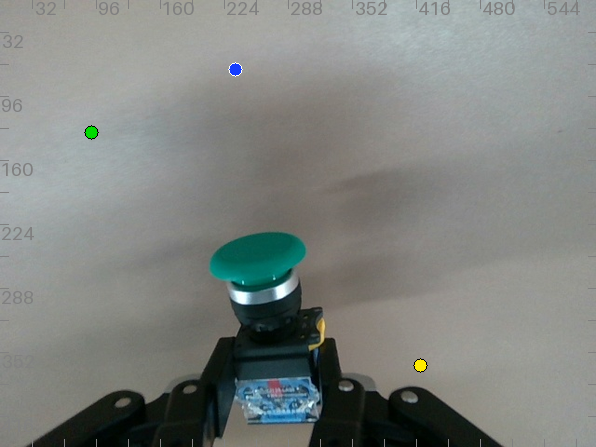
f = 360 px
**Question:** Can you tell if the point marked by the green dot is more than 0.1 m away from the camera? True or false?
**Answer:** true

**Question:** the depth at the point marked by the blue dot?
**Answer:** about 0.176 m

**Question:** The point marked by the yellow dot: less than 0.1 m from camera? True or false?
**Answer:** false

